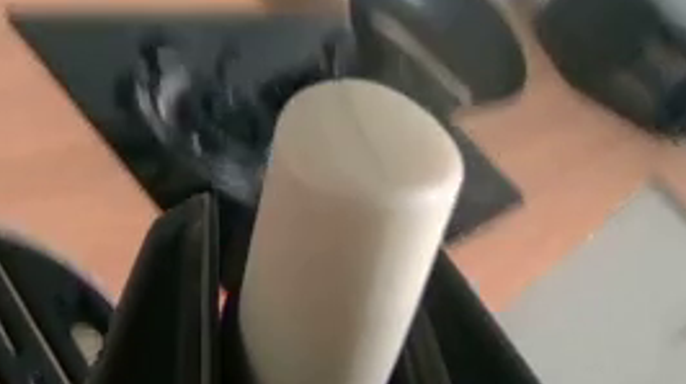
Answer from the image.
> At what distance from the camera does the spot at 63,104 appear (cm)? Spell it out.
Sixty-nine centimetres.
> Given the spot at 254,106 and the spot at 576,199, return the one closer to the camera.
The spot at 254,106.
> In this image, is the spot at 189,130 over 50 centimetres away from the camera? Return a boolean.
True
